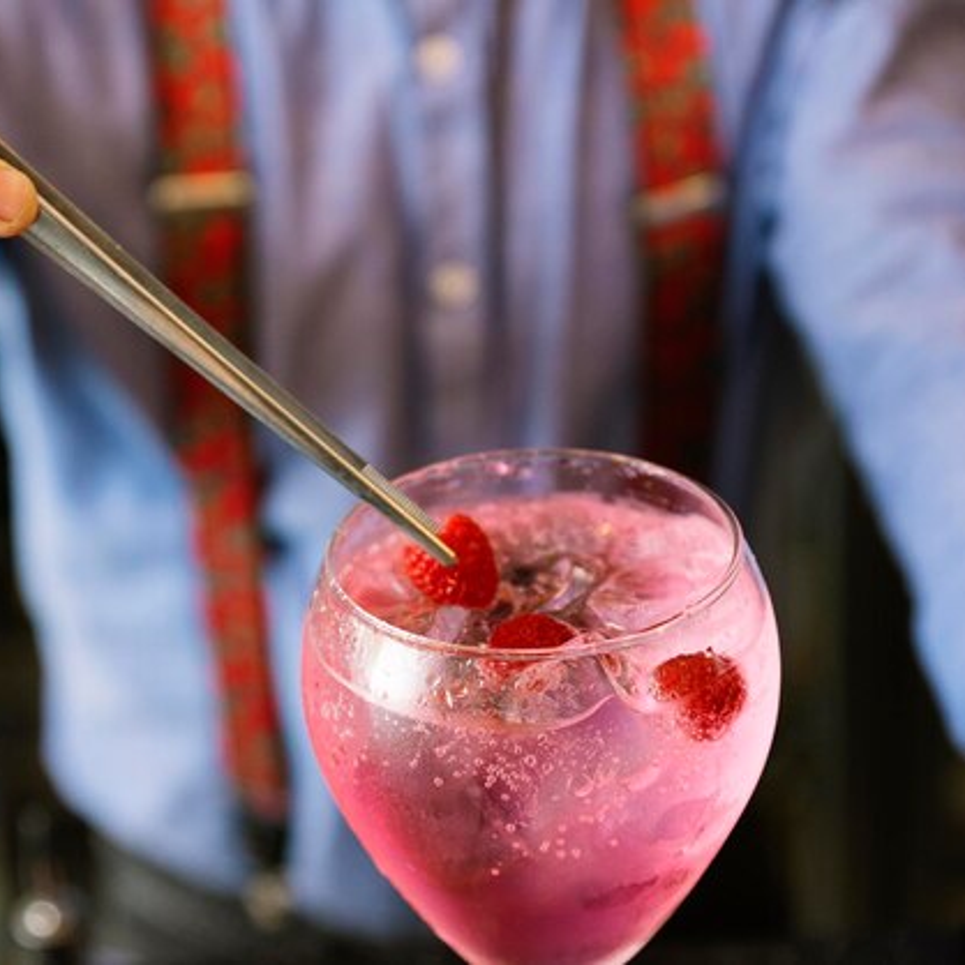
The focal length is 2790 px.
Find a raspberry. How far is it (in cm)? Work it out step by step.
Position in the image: (465, 569)
Opposite edges: (405, 571), (497, 564)
Size in pixels = sqrt((497 - 405)^2 + (571 - 564)^2) = 92 px
Actual size: about 2.1 cm
Depth = focal length * actual size / size in pixels = 2790 * 2.1 / 92 = 63.7 cm
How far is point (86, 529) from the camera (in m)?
1.022
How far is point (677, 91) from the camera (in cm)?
98.0
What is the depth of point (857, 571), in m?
1.310
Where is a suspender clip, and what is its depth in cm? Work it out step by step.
Position in the image: (679, 199)
Opposite edges: (636, 215), (723, 185)
Size in pixels = sqrt((723 - 636)^2 + (215 - 185)^2) = 92 px
Actual size: about 3.3 cm
Depth = focal length * actual size / size in pixels = 2790 * 3.3 / 92 = 100.1 cm
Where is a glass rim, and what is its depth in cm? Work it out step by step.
Position in the image: (559, 649)
Opposite edges: (328, 585), (744, 543)
Size in pixels = sqrt((744 - 328)^2 + (585 - 543)^2) = 418 px
Actual size: about 8.9 cm
Depth = focal length * actual size / size in pixels = 2790 * 8.9 / 418 = 59.4 cm
